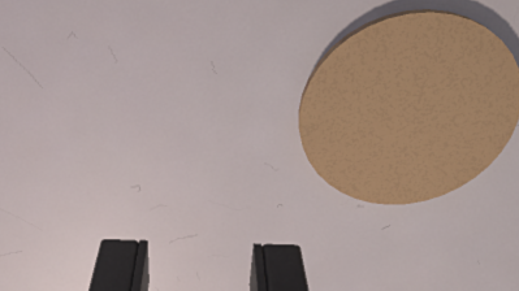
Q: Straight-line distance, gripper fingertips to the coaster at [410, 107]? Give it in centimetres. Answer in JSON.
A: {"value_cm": 10.9}
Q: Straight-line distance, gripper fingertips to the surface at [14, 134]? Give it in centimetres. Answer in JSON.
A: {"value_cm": 11.4}
